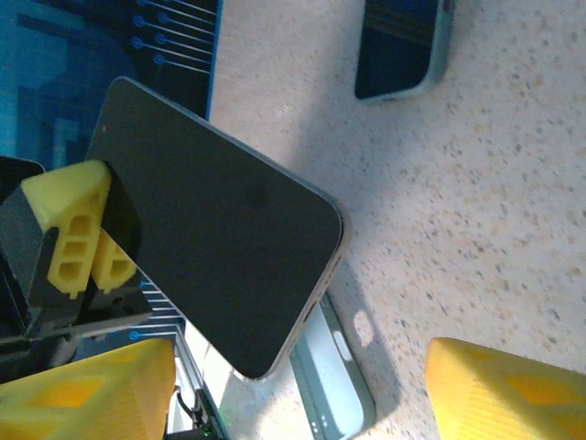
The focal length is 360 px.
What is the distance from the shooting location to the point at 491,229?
0.564ft

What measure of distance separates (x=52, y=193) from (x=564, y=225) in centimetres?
22.2

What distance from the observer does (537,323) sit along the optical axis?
0.151m

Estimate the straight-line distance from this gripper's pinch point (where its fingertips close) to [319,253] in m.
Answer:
0.031

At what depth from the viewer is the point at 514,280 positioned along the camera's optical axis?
16.1 centimetres

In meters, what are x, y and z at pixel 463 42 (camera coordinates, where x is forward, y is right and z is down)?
(0.192, 0.092, -0.098)

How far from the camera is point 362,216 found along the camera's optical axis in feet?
0.845

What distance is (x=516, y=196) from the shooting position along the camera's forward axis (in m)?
0.162

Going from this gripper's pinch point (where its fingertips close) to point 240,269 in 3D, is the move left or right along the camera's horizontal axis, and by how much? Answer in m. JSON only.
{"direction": "left", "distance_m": 0.020}

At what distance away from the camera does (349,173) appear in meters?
0.274

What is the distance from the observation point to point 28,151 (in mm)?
604

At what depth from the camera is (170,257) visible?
14.7cm

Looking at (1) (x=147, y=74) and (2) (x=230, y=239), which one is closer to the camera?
(2) (x=230, y=239)

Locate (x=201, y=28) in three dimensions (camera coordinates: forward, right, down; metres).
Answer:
(0.687, -0.178, -0.376)

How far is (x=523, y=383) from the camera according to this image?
0.071m

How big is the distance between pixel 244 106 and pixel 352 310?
0.343 m

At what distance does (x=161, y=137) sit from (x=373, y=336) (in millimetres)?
178

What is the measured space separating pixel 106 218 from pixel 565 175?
205 millimetres

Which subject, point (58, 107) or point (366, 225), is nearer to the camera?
point (366, 225)

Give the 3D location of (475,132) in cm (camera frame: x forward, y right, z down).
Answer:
(18.3, 9.3, -4.7)

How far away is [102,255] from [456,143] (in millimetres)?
196

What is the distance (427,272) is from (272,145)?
25.0cm

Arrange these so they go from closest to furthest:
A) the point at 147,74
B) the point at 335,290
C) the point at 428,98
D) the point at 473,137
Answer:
the point at 473,137 < the point at 428,98 < the point at 335,290 < the point at 147,74

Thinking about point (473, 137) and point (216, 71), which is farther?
point (216, 71)

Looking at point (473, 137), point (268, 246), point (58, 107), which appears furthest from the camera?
point (58, 107)

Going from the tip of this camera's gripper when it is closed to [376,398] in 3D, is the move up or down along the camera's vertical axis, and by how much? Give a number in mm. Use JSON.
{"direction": "down", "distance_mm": 78}

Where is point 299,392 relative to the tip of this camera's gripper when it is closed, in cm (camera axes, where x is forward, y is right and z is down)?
(20.3, 0.3, 10.5)
